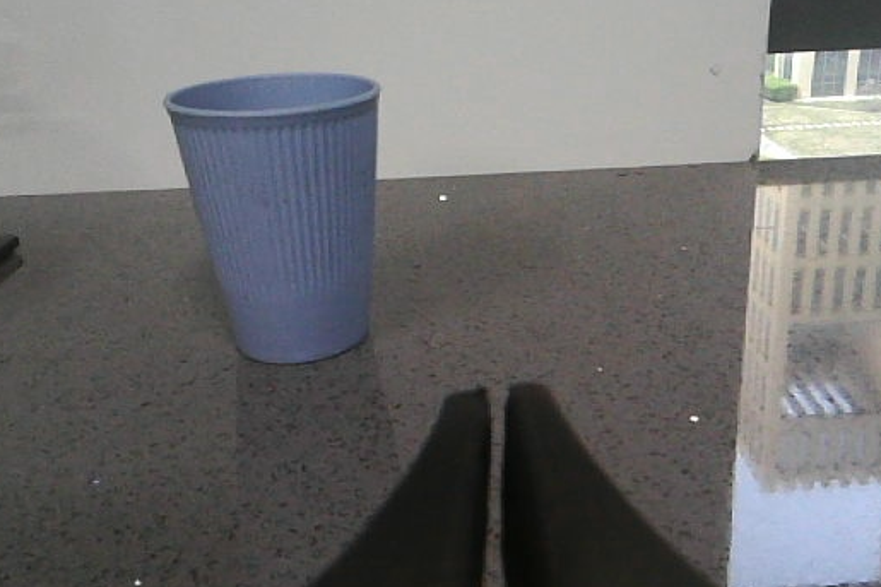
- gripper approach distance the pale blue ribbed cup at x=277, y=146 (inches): 7.5
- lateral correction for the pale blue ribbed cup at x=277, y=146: left
